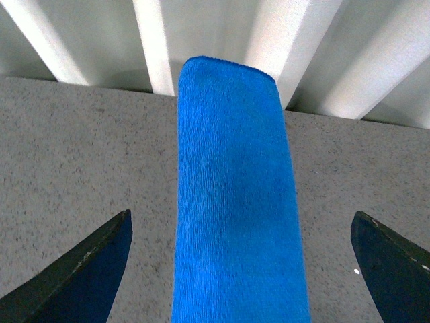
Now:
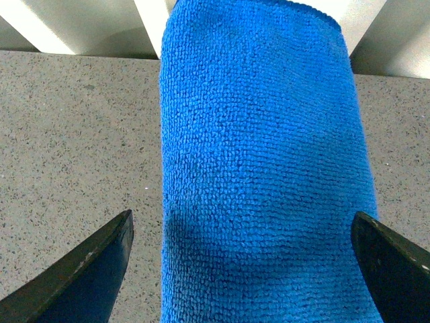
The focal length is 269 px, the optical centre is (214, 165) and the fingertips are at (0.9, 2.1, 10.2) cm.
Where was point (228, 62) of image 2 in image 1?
[215, 94]
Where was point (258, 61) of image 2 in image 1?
[230, 94]
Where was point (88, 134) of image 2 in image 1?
[98, 145]
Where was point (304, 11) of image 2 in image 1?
[254, 71]
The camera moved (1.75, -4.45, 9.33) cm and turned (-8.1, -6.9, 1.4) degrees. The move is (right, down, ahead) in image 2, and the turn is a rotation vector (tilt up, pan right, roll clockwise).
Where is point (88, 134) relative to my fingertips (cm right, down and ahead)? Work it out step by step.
Match in image 1: (98, 145)
Lens distortion: small
Without the rotation = (98, 145) rotated by (8.1, 6.9, -1.4) degrees = (132, 110)
Shift in x = 132 - 88 = 44 px
Pixels from centre = 132 - 214 = -82 px
Depth = (focal length · move right - pixels from centre · move ahead) / shift = (269 · 1.75 - (-82) · 9.33) / 44 = (470.75 - (-765.06)) / 44 = 1235.81 / 44 = 28.1 cm
Right of the camera = (x - centre x) · depth / focal length = (88 - 214) · 28.1 / 269 = -13.2 cm
Down from the camera = (y - centre y) · depth / focal length = (134 - 165) · 28.1 / 269 = -3.2 cm
From the fingertips = (right, down, depth) - fingertips = (-13.2, -3.2, 28.1) - (0.9, 2.1, 10.2) = (-14.1, -5.3, 17.9) cm
Between the fingers? no
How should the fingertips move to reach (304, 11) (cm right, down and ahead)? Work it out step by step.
Match in image 1: (254, 71)
Lens distortion: small, but there's too little parallax to triangulate reliably
Depth ≈ 13.6 cm
Right of the camera = (x - centre x) · depth / focal length = (304 - 214) · 13.6 / 269 = 4.6 cm
Down from the camera = (y - centre y) · depth / focal length = (11 - 165) · 13.6 / 269 = -7.8 cm
From the fingertips = (right, down, depth) - fingertips = (4.6, -7.8, 13.6) - (0.9, 2.1, 10.2) = (3.7, -9.9, 3.4) cm
Between the fingers? no
